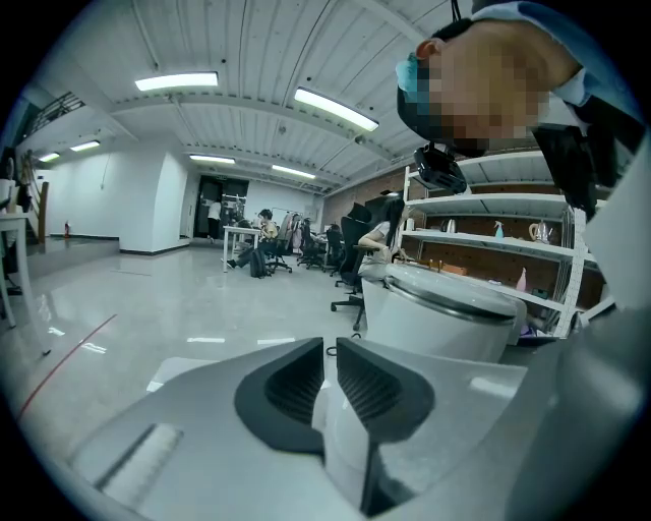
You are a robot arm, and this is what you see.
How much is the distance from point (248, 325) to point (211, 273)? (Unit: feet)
approx. 5.2 feet
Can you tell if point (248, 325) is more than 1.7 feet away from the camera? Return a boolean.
true
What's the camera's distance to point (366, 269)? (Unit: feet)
approx. 4.4 feet
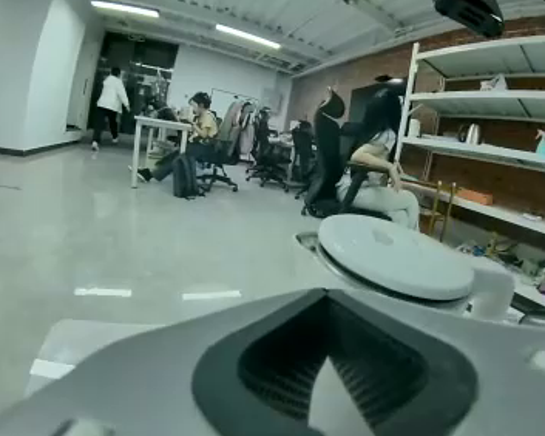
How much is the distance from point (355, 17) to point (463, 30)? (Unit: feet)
approx. 5.5 feet
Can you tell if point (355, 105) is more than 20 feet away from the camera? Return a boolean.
false
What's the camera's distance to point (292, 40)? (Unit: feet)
approx. 12.2 feet
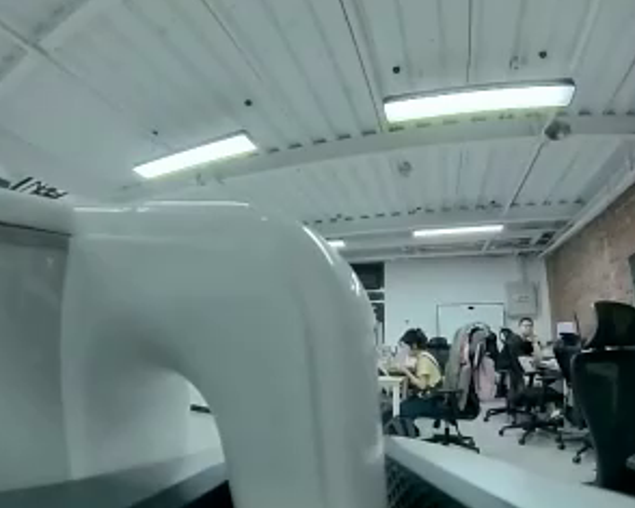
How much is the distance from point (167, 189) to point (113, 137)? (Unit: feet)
approx. 2.8 feet
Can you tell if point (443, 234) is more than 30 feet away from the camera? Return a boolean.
false
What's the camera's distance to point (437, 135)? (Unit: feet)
approx. 8.4 feet
